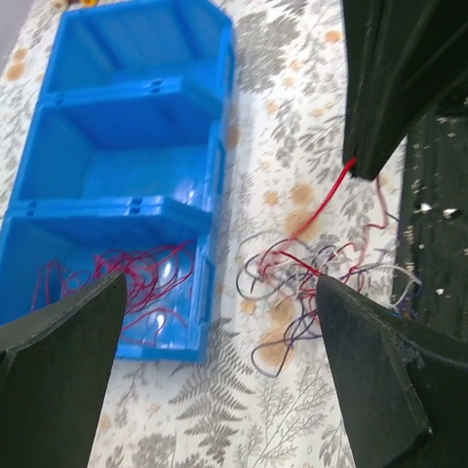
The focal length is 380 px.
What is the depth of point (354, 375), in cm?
10.6
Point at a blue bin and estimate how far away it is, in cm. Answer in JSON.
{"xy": [109, 46], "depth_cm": 58.1}
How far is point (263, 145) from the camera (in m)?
0.52
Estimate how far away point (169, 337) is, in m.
0.46
